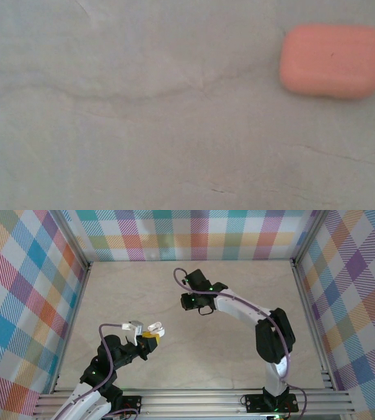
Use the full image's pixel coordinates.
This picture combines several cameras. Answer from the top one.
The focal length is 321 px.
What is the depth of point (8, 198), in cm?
26.7
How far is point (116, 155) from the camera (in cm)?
24.4
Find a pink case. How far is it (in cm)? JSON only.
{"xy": [332, 59], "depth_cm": 19.0}
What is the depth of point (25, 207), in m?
0.261
